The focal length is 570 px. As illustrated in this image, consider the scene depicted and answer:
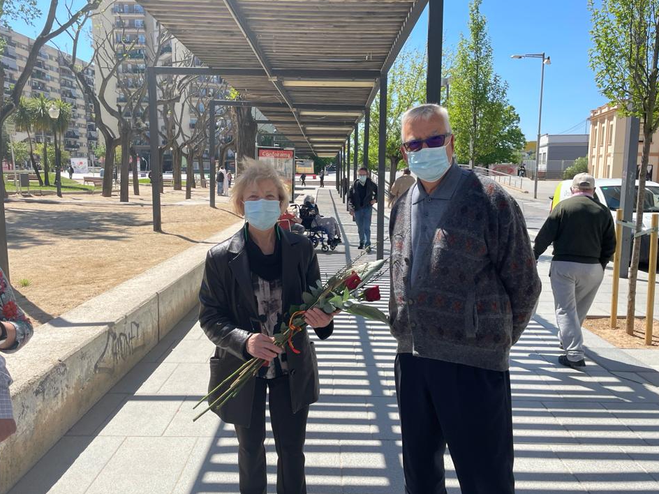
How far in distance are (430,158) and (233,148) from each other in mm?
32368

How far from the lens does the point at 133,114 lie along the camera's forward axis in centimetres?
2794

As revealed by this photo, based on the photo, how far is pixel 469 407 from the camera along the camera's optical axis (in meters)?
2.22

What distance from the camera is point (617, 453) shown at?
374cm

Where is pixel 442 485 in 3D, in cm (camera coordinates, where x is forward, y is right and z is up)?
(249, 50, -104)

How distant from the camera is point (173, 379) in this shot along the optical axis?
5.02m

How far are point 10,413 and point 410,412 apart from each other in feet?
5.00

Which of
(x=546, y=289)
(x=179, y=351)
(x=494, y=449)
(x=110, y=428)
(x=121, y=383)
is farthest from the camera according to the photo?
(x=546, y=289)

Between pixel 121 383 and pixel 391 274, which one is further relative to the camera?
pixel 121 383

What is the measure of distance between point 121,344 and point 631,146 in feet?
22.9

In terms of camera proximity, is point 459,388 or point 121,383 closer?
point 459,388

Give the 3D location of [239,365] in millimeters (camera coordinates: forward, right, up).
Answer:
(2671, -424, -558)

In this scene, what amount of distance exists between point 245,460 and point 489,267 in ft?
4.94

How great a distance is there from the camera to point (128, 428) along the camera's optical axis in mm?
4041

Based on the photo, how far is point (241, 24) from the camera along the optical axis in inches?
265

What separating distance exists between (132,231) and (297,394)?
12.0 metres

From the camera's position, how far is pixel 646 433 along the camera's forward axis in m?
4.05

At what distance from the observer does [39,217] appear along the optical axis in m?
17.9

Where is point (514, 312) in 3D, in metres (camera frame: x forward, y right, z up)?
(2.28, 0.74, -0.26)

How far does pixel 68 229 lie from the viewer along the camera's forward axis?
558 inches

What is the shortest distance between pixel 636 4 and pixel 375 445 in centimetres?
595

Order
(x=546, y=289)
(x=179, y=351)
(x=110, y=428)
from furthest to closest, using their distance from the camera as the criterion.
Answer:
1. (x=546, y=289)
2. (x=179, y=351)
3. (x=110, y=428)

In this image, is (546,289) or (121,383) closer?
(121,383)
